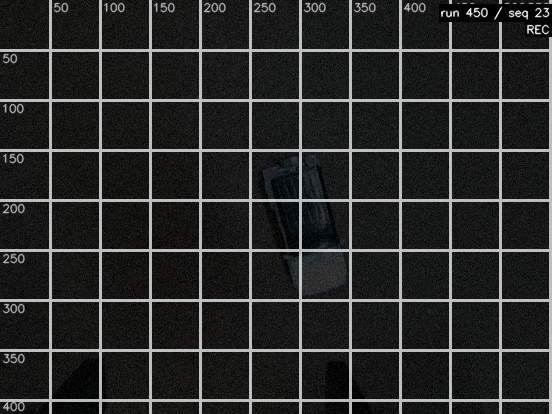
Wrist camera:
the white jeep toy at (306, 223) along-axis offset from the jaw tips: 7.0 inches
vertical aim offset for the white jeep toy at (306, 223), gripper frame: up by 1.9 inches
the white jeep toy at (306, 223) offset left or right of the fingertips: right by 2.7 inches
